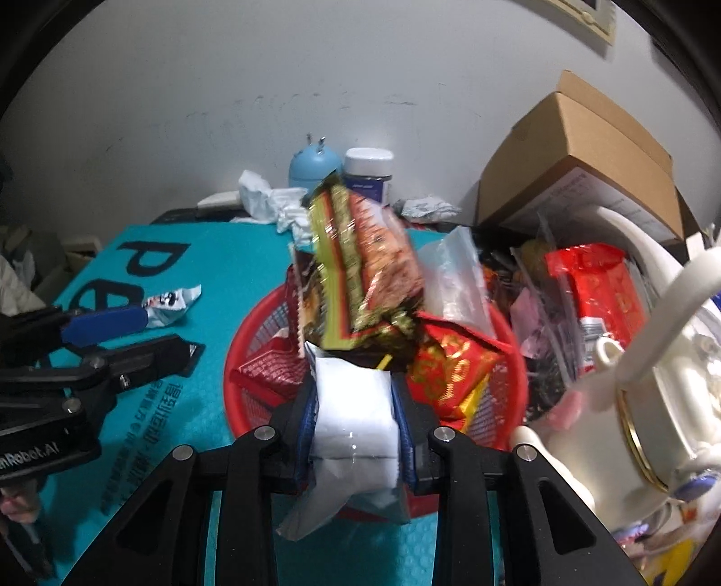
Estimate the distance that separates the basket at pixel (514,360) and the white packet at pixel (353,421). They're about 11.2 centimetres apart.
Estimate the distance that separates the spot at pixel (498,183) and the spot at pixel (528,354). They're about 22.5 centimetres apart.
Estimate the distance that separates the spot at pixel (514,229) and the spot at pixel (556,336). They're about 21.4 centimetres apart.
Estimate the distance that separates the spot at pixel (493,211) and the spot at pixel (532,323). They're about 18.4 centimetres apart.
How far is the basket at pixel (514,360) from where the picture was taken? Its depth is about 14.4 centimetres.
